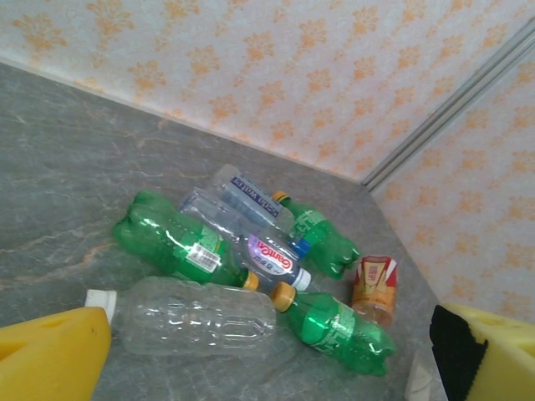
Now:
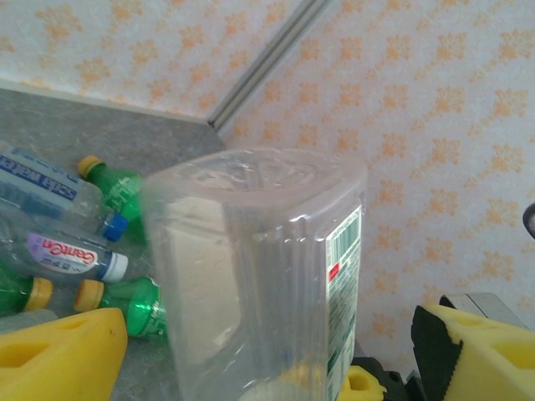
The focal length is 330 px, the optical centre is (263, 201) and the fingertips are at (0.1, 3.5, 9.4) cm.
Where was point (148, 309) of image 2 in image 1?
[327, 321]
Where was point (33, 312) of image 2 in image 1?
[250, 291]
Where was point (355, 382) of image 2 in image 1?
out of view
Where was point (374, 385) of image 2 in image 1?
out of view
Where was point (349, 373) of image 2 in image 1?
out of view
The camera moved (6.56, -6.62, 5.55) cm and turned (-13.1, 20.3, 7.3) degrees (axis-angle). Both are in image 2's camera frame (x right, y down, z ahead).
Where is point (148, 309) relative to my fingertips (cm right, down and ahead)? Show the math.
Same point in image 1: (327, 321)
Lens distortion: small
Corrected for the turn = (327, 321) rotated by (13.1, -20.3, -7.3) degrees = (218, 238)
Disparity in y = 238 - 309 = -71 px
Pixels from centre = 238 - 201 = 37 px
Depth = (focal length * move down - pixels from centre * move ahead) / disparity = (330 * (-6.62) - 37 * 5.55) / (-71) = (-2184.6 - 205.35) / (-71) = -2389.95 / (-71) = 33.7 cm
Right of the camera ≈ -11.9 cm
Down from the camera ≈ 11.2 cm
From the fingertips = (right, down, depth) - fingertips = (-11.9, 11.2, 33.7) - (0.1, 3.5, 9.4) = (-12.0, 7.7, 24.3) cm
Would the fingertips close on that exact spot? no
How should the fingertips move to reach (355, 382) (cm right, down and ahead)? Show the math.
Same point in image 1: out of view, so can't triangulate
Estimated depth ≈ 17.2 cm
Right of the camera = (x - centre x) * depth / focal length = (355 - 263) * 17.2 / 330 = 4.8 cm
Down from the camera = (y - centre y) * depth / focal length = (382 - 201) * 17.2 / 330 = 9.4 cm
From the fingertips = (right, down, depth) - fingertips = (4.8, 9.4, 17.2) - (0.1, 3.5, 9.4) = (4.7, 5.9, 7.8) cm
Would the fingertips close on that exact spot? no
